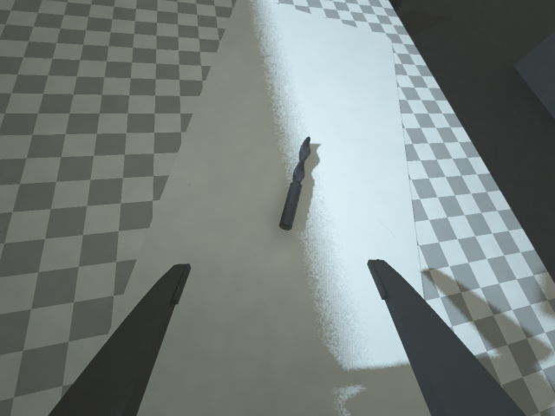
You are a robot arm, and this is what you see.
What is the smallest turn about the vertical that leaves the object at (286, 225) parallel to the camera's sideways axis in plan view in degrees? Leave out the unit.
75
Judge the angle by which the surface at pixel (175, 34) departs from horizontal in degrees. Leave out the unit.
0
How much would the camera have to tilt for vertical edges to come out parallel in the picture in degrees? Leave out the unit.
65
